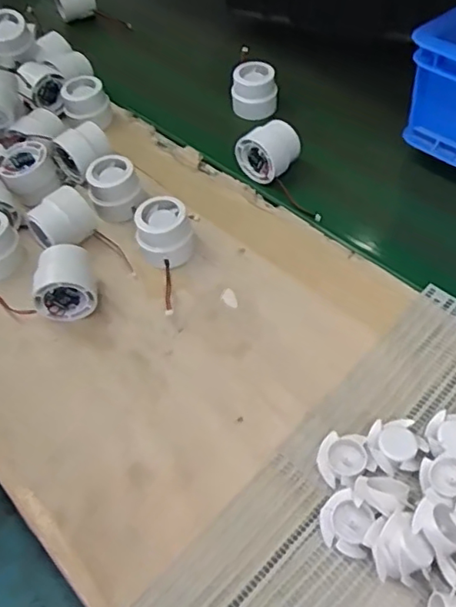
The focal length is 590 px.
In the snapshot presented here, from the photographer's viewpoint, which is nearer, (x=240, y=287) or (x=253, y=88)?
(x=240, y=287)

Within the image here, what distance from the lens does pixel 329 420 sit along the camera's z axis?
46.2cm

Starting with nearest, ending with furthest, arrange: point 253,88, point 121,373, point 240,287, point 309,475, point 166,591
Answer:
point 166,591 < point 309,475 < point 121,373 < point 240,287 < point 253,88

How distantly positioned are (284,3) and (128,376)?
1.847 feet

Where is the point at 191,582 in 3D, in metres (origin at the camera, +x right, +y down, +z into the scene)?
(-0.023, 0.181, 0.396)

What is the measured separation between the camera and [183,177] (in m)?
0.649

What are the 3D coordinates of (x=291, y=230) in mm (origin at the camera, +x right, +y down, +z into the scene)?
(62, -71, 578)

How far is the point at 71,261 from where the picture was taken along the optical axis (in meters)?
0.536

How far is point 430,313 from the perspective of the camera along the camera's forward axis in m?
0.501

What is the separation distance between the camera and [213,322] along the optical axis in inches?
20.73

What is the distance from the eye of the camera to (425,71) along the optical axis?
550mm

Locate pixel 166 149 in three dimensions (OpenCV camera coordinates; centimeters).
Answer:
(-7.1, -17.7, 67.4)

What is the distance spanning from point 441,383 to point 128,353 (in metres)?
0.252

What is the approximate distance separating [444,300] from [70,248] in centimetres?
33.9

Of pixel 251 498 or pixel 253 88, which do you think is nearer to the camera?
pixel 251 498

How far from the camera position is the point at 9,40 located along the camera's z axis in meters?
0.686

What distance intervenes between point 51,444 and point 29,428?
0.026 m

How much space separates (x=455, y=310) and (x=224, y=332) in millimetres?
195

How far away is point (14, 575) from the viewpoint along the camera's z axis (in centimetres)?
115.7

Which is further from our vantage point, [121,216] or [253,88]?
[253,88]

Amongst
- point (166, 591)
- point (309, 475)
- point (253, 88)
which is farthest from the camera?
point (253, 88)

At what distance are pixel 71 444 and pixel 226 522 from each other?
13.3 centimetres

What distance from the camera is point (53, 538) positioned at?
422mm
